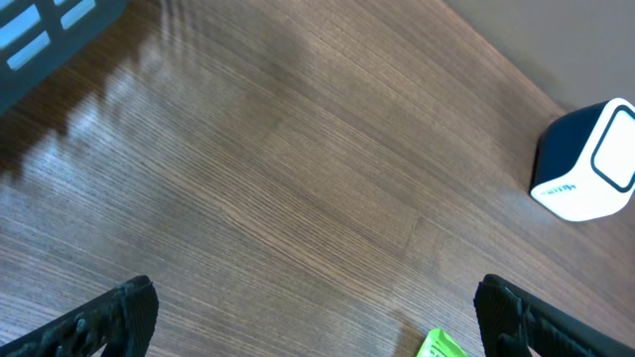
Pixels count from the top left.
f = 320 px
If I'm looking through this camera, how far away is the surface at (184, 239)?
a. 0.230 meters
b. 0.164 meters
a
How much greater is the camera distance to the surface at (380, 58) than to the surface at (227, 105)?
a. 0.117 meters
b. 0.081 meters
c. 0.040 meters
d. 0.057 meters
b
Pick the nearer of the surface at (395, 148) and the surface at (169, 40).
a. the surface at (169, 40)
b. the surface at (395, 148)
a
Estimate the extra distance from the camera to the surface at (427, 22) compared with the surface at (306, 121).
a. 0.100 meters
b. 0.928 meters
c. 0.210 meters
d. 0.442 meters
a
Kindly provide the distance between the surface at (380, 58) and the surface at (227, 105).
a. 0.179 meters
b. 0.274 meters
a
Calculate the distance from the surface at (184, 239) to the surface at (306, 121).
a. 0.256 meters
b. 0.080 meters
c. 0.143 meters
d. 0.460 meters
c
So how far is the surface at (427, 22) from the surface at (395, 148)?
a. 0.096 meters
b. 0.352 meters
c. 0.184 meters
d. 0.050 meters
c
